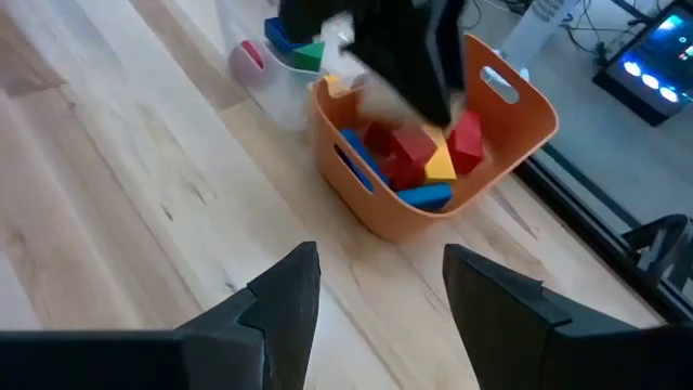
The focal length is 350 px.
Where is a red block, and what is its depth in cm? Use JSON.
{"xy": [466, 142], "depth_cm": 33.3}
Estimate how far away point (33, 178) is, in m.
0.26
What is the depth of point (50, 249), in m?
0.23
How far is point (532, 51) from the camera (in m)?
1.88
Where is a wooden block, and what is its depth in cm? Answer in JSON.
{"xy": [439, 167], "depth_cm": 29.2}
